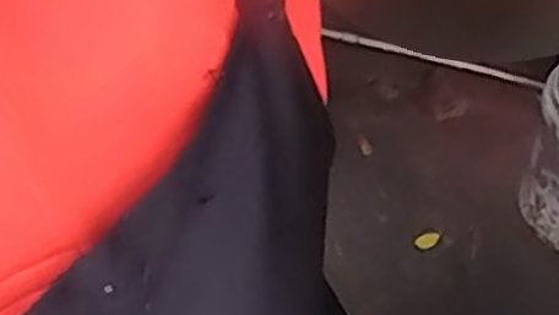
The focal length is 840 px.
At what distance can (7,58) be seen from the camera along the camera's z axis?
0.19 meters

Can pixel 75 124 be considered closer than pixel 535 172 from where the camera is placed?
Yes

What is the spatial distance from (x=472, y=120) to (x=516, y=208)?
0.23 metres

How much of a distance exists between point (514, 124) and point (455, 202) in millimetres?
224

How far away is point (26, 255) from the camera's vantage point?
0.680ft

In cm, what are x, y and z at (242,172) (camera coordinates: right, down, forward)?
(-1.0, 0.4, 22.7)

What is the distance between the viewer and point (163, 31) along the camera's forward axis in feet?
0.69

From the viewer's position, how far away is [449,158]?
1.79 m

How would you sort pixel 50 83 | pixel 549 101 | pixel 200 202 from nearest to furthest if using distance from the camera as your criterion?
pixel 50 83
pixel 200 202
pixel 549 101

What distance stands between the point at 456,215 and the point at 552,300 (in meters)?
0.25

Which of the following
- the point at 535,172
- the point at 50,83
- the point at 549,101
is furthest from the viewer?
the point at 535,172

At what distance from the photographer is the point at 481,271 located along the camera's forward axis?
5.468 ft

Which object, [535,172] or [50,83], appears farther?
[535,172]

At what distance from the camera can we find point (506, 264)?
5.509 feet

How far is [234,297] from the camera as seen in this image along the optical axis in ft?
0.80

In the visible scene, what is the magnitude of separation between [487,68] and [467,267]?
449mm

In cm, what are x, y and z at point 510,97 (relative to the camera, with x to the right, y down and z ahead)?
(50.0, -13.0, 180.3)

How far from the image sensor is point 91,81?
0.20 metres

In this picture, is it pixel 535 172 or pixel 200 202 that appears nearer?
pixel 200 202

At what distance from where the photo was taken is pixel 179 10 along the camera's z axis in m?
0.21

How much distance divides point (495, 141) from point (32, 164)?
1696 mm

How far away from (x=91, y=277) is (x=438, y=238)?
5.082ft

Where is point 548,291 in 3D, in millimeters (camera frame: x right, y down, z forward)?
(528, 262, 1639)
